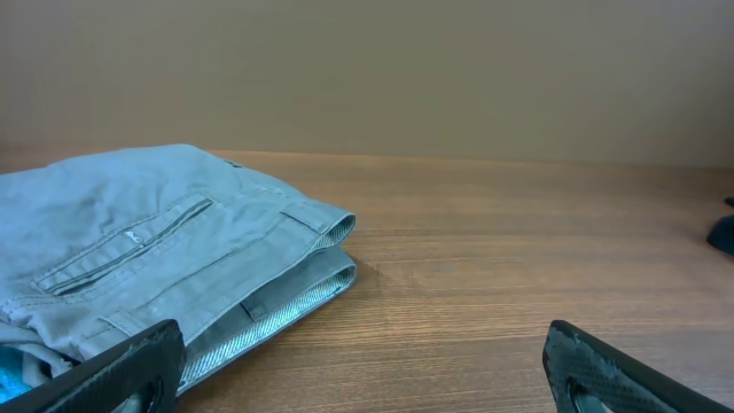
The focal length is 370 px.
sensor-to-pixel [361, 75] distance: 0.559 meters
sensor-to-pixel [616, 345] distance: 0.328 meters
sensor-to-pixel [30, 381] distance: 0.210 meters
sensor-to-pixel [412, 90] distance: 0.580 meters
